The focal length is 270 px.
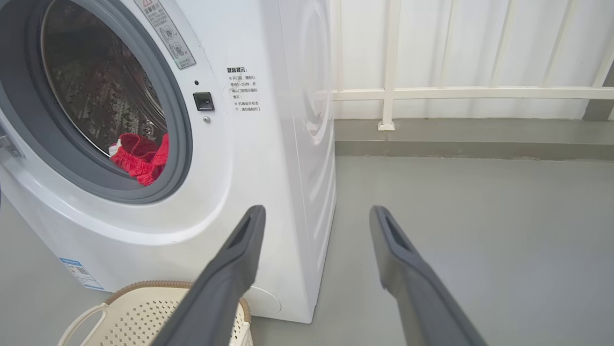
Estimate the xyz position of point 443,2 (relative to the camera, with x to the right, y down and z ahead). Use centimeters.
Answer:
(44.5, -55.4, 83.6)

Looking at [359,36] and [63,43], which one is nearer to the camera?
[63,43]

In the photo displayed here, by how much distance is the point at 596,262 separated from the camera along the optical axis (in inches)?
22.08

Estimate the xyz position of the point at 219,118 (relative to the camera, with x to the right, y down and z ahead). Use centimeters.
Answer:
(-10.4, -6.4, 31.0)

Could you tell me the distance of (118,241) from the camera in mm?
467

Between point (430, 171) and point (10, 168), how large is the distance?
3.531ft

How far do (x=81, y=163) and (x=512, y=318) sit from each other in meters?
0.827

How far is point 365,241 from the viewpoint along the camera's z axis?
0.684 meters

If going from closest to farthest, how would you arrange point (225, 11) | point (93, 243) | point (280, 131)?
point (225, 11)
point (280, 131)
point (93, 243)

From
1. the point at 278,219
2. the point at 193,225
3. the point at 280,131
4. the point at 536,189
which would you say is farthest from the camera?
the point at 536,189

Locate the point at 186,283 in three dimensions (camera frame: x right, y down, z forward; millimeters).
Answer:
(-211, 194, 461)

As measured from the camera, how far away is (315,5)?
0.394 meters

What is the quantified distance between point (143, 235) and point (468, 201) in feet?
2.742

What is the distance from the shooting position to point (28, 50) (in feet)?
1.198

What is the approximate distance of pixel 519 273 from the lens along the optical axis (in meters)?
0.566

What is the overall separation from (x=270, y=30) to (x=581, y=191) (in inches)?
40.31

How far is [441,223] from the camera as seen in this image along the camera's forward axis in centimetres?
71.8

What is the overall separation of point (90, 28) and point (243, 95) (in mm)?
505

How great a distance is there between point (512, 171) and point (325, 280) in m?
0.761

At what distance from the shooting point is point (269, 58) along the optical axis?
0.250 m

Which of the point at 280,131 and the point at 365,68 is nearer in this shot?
the point at 280,131

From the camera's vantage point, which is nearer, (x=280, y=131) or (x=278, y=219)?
(x=280, y=131)

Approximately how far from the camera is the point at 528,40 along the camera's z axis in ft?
2.788
